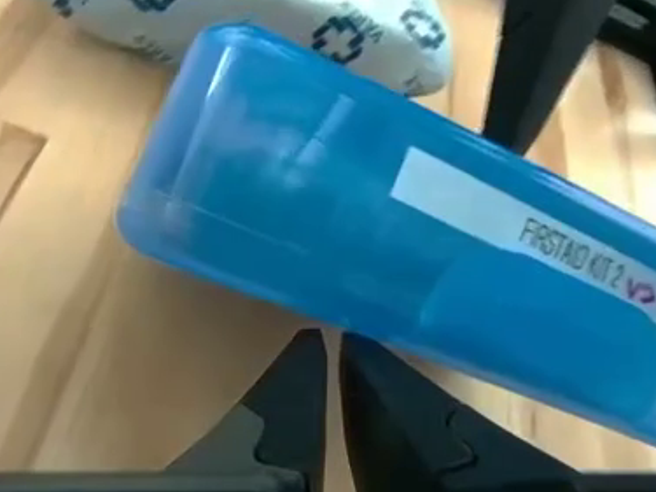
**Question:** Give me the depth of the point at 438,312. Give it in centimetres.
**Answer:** 10.7

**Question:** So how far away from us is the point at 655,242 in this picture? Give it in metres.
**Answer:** 0.119

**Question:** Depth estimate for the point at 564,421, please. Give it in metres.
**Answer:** 0.270

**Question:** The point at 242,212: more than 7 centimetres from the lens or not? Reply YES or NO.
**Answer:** YES.

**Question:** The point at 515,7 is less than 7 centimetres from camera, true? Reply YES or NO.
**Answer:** NO.

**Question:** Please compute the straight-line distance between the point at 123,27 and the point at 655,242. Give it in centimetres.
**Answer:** 22.2

